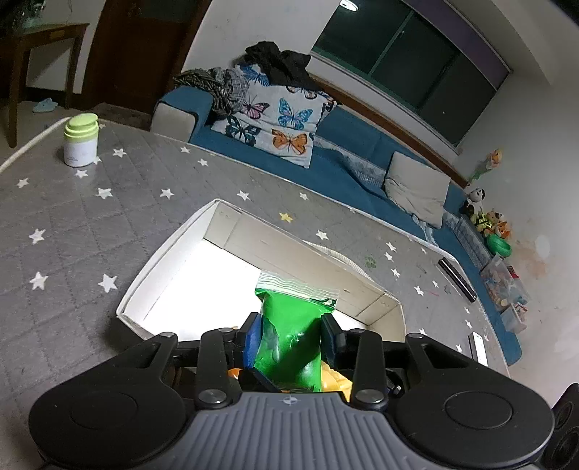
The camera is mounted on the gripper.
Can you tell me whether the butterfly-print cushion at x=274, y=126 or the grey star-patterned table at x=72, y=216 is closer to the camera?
the grey star-patterned table
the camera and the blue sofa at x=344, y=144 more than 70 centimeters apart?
yes
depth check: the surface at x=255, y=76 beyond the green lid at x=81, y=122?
yes
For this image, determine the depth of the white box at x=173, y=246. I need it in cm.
around 23.7 centimeters
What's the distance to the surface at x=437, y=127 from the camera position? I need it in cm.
around 244.4 centimeters
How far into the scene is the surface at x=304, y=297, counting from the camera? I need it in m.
around 0.167 meters
